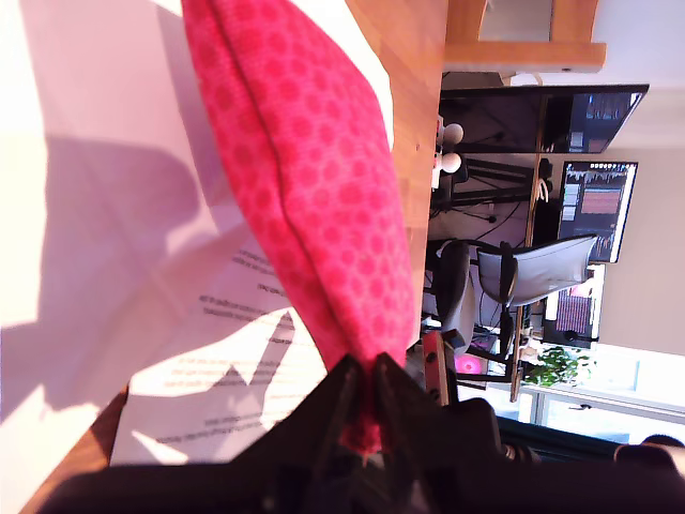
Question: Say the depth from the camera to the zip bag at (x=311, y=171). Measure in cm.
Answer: ~12.5 cm

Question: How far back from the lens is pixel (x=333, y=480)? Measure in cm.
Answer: ~9.3 cm

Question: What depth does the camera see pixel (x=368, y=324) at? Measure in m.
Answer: ~0.129 m

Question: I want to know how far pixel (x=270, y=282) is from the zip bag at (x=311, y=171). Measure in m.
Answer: ~0.132 m

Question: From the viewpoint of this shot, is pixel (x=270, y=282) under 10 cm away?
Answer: no

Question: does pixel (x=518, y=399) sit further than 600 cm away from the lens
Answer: no

